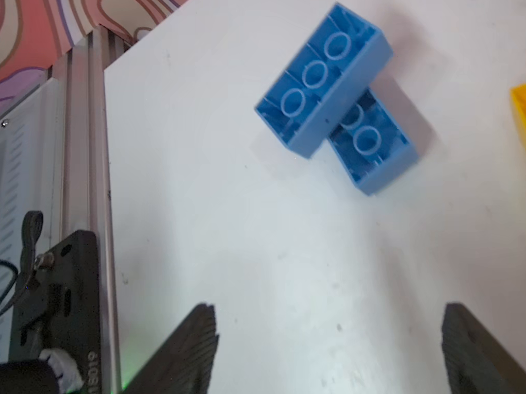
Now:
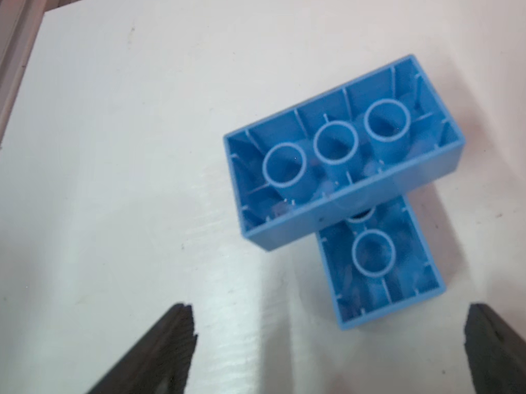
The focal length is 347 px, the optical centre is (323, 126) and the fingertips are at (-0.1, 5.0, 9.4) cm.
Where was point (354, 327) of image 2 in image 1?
[372, 192]
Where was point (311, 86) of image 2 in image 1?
[297, 49]
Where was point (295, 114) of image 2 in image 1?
[287, 74]
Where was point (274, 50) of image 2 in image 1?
[266, 33]
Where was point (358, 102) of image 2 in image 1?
[319, 47]
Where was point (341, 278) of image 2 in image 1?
[352, 157]
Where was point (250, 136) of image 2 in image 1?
[269, 100]
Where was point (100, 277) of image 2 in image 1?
[206, 211]
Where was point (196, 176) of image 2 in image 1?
[248, 140]
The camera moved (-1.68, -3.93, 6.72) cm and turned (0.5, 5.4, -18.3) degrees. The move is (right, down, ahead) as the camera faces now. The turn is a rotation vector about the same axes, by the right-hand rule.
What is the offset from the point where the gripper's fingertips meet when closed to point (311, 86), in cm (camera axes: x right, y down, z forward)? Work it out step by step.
In image 1: (297, 49)
Lens distortion: small, but non-square pixels can throw off triangulation
Estimated depth ≈ 16.5 cm
Right of the camera = (x - centre x) · depth / focal length = (311 - 323) · 16.5 / 347 = -0.6 cm
Down from the camera = (y - centre y) · depth / focal length = (86 - 126) · 16.5 / 347 = -1.9 cm
From the fingertips = (right, down, depth) - fingertips = (-0.6, -1.9, 16.5) - (-0.1, 5.0, 9.4) = (-0.5, -6.9, 7.1) cm
Between the fingers? no
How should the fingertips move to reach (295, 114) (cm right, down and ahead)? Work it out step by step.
In image 1: (287, 74)
Lens distortion: small, but non-square pixels can throw off triangulation
Estimated depth ≈ 11.3 cm
Right of the camera = (x - centre x) · depth / focal length = (295 - 323) · 11.3 / 347 = -0.9 cm
Down from the camera = (y - centre y) · depth / focal length = (114 - 126) · 11.3 / 347 = -0.4 cm
From the fingertips = (right, down, depth) - fingertips = (-0.9, -0.4, 11.3) - (-0.1, 5.0, 9.4) = (-0.8, -5.4, 1.9) cm
Between the fingers? no
